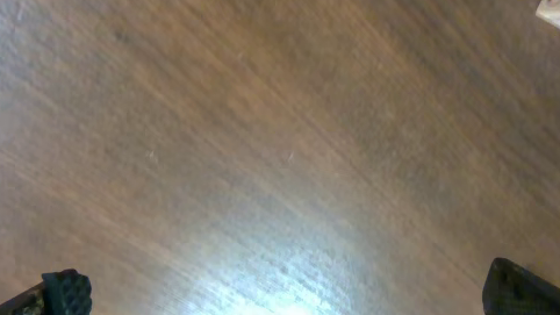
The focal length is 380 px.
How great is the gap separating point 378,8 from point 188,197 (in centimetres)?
13.1

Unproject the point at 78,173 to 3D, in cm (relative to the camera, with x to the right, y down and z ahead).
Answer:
(-10.0, 0.8, 18.5)

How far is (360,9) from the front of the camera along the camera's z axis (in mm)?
174

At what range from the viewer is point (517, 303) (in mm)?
79

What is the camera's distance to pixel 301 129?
0.630ft

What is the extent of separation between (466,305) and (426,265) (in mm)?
49

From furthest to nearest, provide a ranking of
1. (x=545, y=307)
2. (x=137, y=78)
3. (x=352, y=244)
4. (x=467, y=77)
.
(x=352, y=244), (x=467, y=77), (x=137, y=78), (x=545, y=307)

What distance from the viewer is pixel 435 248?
0.759 ft

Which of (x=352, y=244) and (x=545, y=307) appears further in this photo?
(x=352, y=244)

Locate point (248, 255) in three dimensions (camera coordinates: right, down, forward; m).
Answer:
(-0.018, 0.056, 0.215)

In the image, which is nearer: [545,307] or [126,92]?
[545,307]

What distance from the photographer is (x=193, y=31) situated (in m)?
0.168

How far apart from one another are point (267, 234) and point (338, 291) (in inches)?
2.46

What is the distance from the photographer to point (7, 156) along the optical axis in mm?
177

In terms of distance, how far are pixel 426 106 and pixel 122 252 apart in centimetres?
18.0

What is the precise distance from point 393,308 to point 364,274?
3.6 cm

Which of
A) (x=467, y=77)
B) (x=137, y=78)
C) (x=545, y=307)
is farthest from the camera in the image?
(x=467, y=77)

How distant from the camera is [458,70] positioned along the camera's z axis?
19.1 cm

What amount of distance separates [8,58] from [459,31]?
0.684 feet

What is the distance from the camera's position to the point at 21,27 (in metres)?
0.158

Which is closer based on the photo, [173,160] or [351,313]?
[173,160]

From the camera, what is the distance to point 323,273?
0.227 m

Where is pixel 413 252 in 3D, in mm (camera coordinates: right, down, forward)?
(81, 58, 230)
